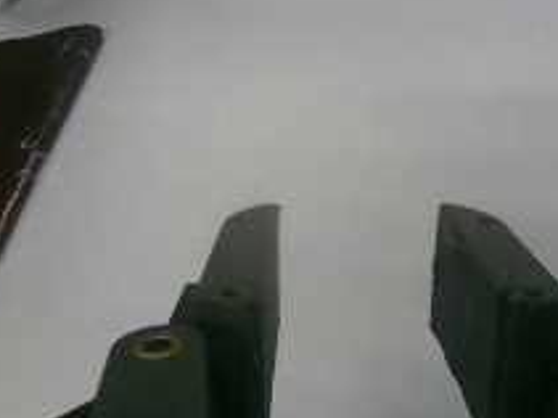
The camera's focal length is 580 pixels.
How far back is pixel (183, 107) relative to pixel (395, 181), as seen by the camera?
A) 11.2 cm
B) 5.0 cm
C) 7.5 cm
Answer: B
How far from the camera would you say pixel (249, 239) is?
A) 14.9 cm
B) 24.3 cm
C) 9.1 cm
D) 39.6 cm
Answer: C
Between pixel (530, 366) and pixel (435, 78), what's the distance?
A) 12.9 cm
B) 7.7 cm
Answer: A
Is it pixel (530, 366) or pixel (435, 78) that's farther from the camera?
A) pixel (435, 78)
B) pixel (530, 366)
Answer: A
Pixel (387, 133) is how far from the camera?
A) 59.6 cm
B) 108.7 cm
C) 17.9 cm
D) 32.7 cm
Answer: C
please estimate depth for pixel (395, 167)
A) 17.2 cm
B) 10.0 cm
Answer: A
